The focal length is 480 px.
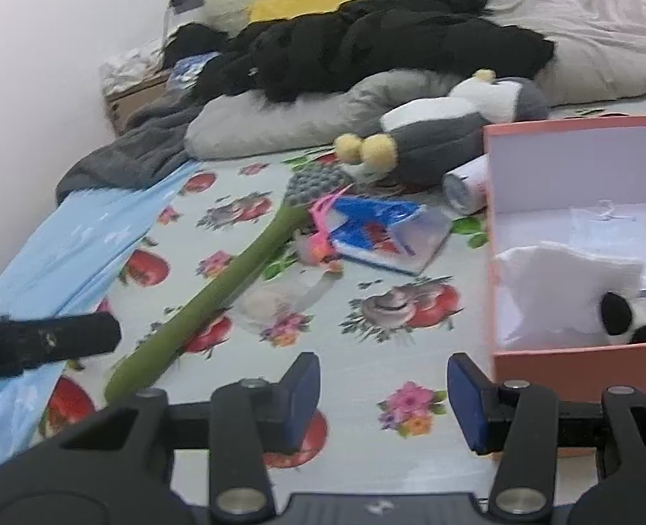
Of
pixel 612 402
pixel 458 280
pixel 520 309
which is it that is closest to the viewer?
pixel 612 402

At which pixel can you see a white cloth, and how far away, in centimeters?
[562, 271], 32.1 centimeters

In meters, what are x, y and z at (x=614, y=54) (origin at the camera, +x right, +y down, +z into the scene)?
(0.542, -0.399, 0.718)

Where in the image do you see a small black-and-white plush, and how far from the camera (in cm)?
(642, 322), 30.3 cm

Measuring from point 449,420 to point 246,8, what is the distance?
208.5cm

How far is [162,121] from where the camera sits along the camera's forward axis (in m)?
1.14

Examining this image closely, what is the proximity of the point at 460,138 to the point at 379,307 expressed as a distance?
0.25m

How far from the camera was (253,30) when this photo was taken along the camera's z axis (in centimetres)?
113.8

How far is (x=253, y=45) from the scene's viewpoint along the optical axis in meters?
0.94

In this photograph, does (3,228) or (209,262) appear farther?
(3,228)

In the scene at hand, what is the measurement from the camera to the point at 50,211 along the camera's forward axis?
5.335ft

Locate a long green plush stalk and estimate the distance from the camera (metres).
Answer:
[221,296], 0.554 metres

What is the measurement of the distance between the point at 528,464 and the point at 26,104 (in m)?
1.95

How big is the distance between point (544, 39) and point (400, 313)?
0.57 metres

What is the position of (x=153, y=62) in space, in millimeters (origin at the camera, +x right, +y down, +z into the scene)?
(-774, -875, 1902)

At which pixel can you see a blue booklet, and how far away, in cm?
[388, 235], 54.2 cm

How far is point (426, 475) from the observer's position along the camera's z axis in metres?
0.32

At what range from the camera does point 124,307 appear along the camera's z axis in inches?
22.54

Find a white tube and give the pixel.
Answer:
(465, 187)

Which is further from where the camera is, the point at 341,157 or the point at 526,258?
the point at 341,157

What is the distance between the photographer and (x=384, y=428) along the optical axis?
1.207 ft

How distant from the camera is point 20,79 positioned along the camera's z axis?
145.1 cm

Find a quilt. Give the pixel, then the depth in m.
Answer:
[632,40], 0.770 m
